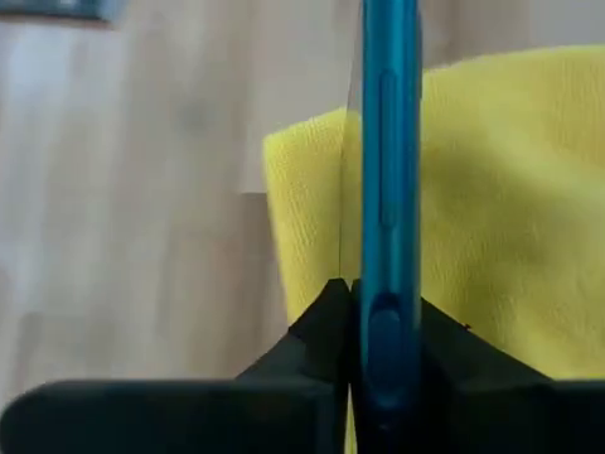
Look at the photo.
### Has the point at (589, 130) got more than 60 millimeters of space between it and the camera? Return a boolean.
true

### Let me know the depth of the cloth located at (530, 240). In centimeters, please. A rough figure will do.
around 14 centimeters

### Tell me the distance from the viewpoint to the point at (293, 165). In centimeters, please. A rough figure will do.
around 17 centimeters

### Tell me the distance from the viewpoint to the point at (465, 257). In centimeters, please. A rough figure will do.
around 14 centimeters

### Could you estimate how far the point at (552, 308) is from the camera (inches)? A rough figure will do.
around 5 inches

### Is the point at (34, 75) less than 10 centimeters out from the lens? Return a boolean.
false

